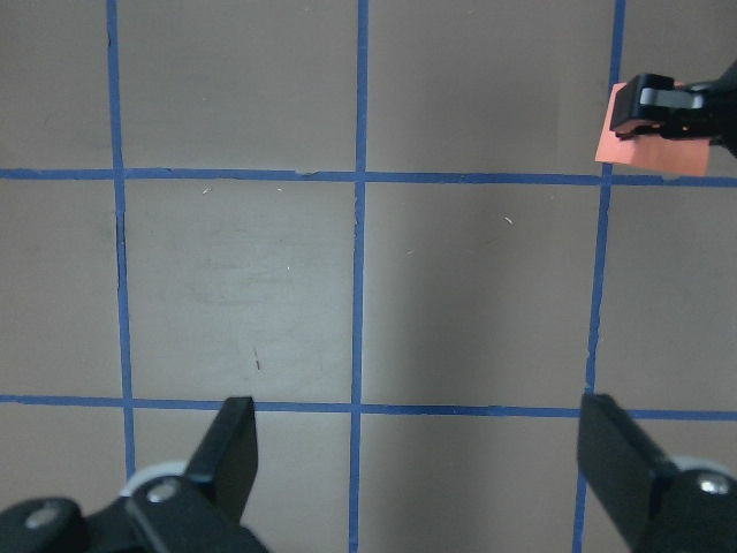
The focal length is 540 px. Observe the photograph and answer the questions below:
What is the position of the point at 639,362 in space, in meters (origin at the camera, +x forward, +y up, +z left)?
(0.543, -0.089, -0.264)

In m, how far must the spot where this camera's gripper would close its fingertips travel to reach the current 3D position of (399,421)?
0.412

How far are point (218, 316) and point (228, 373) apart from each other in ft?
0.199

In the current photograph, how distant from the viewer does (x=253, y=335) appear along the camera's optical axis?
1.792ft

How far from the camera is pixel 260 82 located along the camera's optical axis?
51.3 centimetres

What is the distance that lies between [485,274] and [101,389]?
1.346ft

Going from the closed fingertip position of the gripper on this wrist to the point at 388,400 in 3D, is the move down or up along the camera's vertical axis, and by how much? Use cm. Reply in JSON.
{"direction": "down", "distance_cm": 9.0}

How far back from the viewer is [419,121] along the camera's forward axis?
0.515 meters

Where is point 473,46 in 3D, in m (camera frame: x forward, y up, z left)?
(0.505, 0.214, -0.090)

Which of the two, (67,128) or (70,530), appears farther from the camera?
(67,128)

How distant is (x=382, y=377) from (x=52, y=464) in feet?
1.194

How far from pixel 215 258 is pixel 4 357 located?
0.811ft

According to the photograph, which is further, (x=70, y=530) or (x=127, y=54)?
(x=127, y=54)

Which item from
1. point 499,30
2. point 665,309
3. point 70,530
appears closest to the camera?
point 70,530

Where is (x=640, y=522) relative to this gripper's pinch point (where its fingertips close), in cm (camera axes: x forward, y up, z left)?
(-5.6, -0.9, -3.9)

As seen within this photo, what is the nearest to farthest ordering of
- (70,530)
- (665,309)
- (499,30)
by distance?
(70,530), (499,30), (665,309)

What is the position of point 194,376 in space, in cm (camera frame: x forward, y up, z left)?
(55.3, -10.4, 18.9)

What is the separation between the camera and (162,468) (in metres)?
0.566

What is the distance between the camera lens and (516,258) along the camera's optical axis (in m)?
0.531

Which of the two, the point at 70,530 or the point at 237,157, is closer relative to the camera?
the point at 70,530

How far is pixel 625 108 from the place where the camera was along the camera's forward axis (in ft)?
1.102

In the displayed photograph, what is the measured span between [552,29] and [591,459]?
471 mm

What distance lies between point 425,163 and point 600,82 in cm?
18.0

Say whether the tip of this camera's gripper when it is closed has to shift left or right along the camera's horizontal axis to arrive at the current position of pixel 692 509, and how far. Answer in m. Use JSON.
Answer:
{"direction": "right", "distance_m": 0.041}

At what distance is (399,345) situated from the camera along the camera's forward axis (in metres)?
0.545

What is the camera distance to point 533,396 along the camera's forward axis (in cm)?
55.0

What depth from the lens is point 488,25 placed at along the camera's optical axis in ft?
1.648
